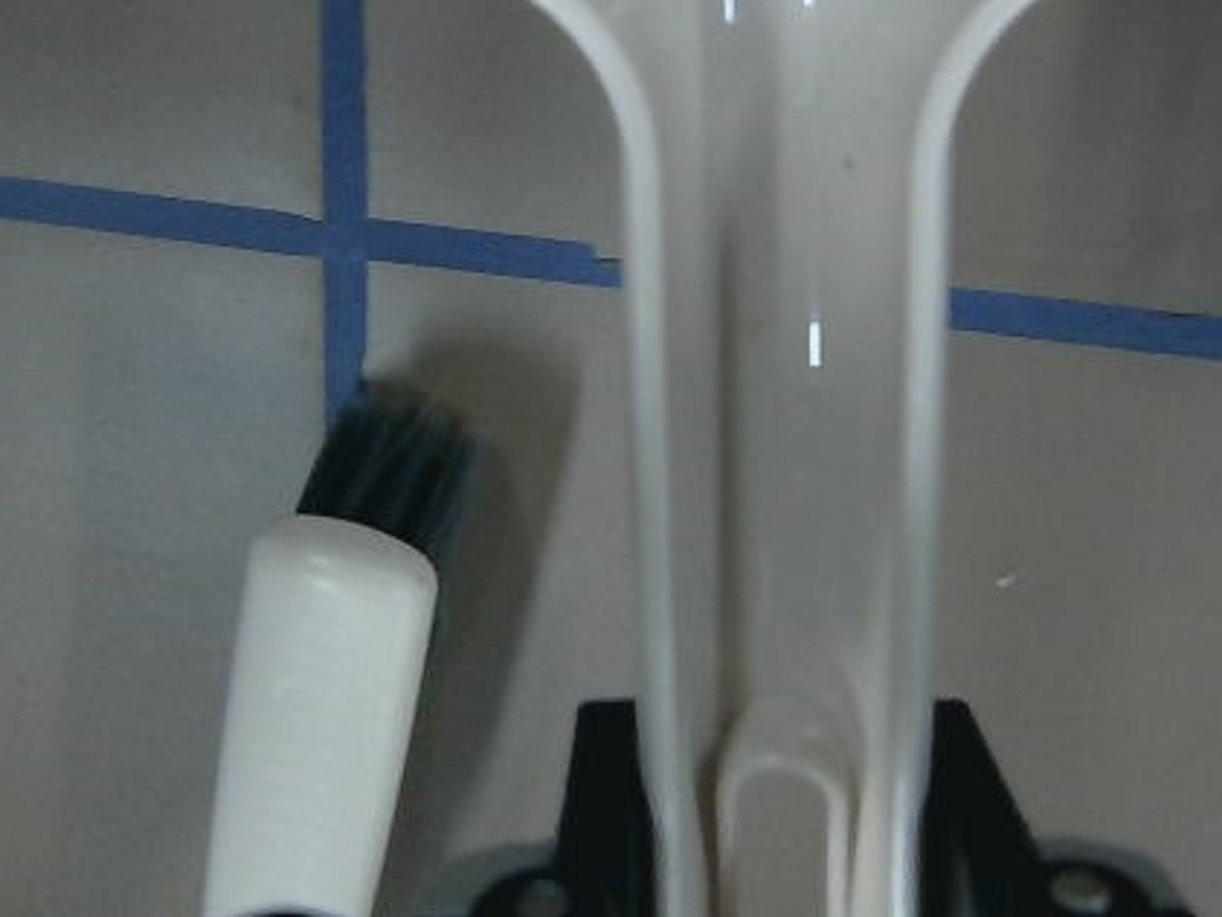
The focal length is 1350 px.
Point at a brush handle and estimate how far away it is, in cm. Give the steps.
Position in the image: (338, 596)
Endpoints: (227, 719), (405, 746)
Span in the image = √((405 - 227)² + (746 - 719)²) = 180 px
Real span ≈ 3.7 cm
Depth = focal length · real span / span in the image = 1350 · 3.7 / 180 = 27.8 cm
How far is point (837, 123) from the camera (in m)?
0.140
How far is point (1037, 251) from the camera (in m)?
0.284
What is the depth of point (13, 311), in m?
0.306
